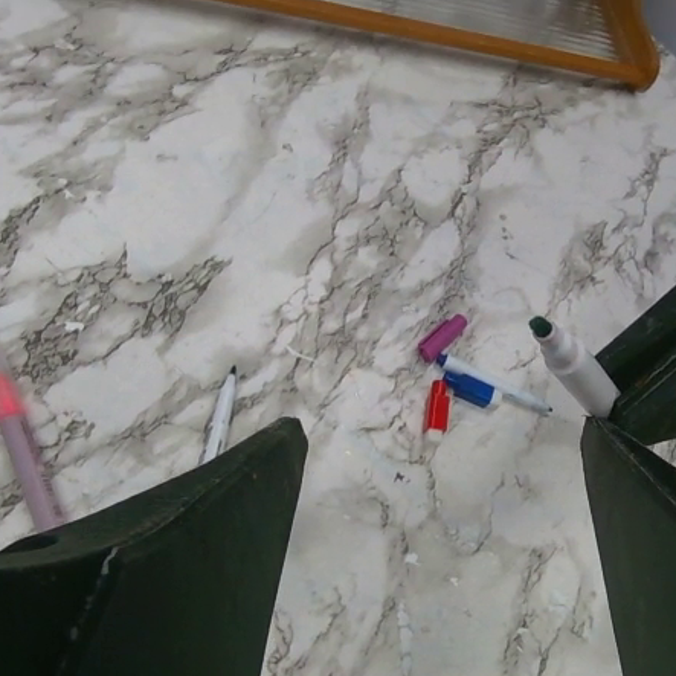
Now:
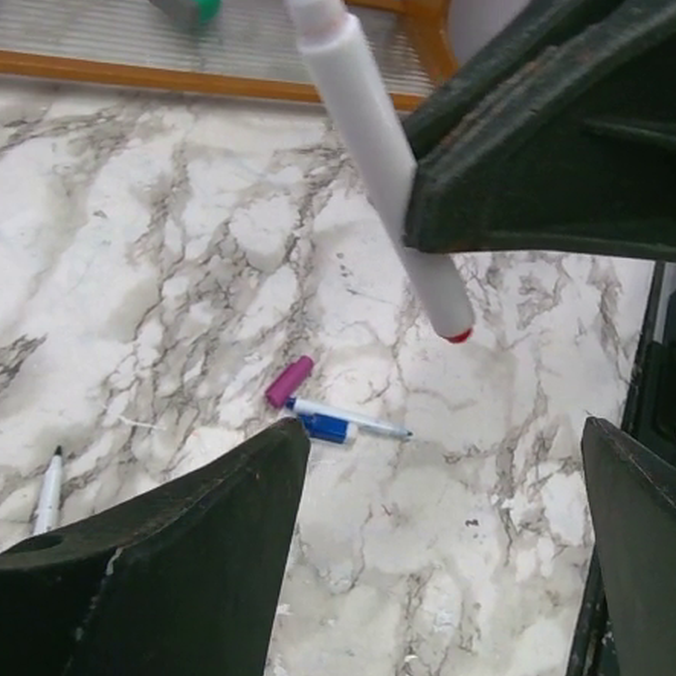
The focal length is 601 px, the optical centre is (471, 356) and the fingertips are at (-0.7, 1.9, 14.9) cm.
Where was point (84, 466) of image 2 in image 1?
[252, 388]
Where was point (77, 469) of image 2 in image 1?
[246, 390]
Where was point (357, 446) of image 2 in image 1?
[498, 413]
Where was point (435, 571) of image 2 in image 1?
[557, 551]
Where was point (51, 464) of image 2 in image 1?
[226, 381]
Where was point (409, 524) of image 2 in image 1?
[538, 499]
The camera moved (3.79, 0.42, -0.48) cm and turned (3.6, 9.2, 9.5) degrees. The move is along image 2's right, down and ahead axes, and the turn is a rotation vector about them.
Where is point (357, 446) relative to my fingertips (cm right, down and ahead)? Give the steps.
Match in image 1: (498, 413)
Lens distortion: small
Without the rotation = (498, 413) rotated by (-3.6, -9.2, -9.5) degrees = (414, 454)
Shift in x = 414 - 357 = 57 px
Pixels from centre = 414 - 471 = -57 px
Depth = (focal length * move right - pixels from centre * move ahead) / shift = (601 * 3.79 - (-57) * (-0.48)) / 57 = (2277.79 - 27.36) / 57 = 2250.43 / 57 = 39.5 cm
Right of the camera = (x - centre x) * depth / focal length = (357 - 471) * 39.5 / 601 = -7.5 cm
Down from the camera = (y - centre y) * depth / focal length = (446 - 356) * 39.5 / 601 = 5.9 cm
From the fingertips = (right, down, depth) - fingertips = (-7.5, 5.9, 39.5) - (-0.7, 1.9, 14.9) = (-6.8, 4.0, 24.6) cm
Between the fingers? no
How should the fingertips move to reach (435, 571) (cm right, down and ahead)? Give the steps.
Match in image 1: (557, 551)
Lens distortion: small
Without the rotation = (557, 551) rotated by (-3.6, -9.2, -9.5) degrees = (495, 581)
Shift in x = 495 - 435 = 60 px
Pixels from centre = 495 - 471 = 24 px
Depth = (focal length * move right - pixels from centre * move ahead) / shift = (601 * 3.79 - 24 * (-0.48)) / 60 = (2277.79 - (-11.52)) / 60 = 2289.31 / 60 = 38.2 cm
Right of the camera = (x - centre x) * depth / focal length = (435 - 471) * 38.2 / 601 = -2.3 cm
Down from the camera = (y - centre y) * depth / focal length = (571 - 356) * 38.2 / 601 = 13.7 cm
From the fingertips = (right, down, depth) - fingertips = (-2.3, 13.7, 38.2) - (-0.7, 1.9, 14.9) = (-1.6, 11.8, 23.3) cm
Between the fingers? no
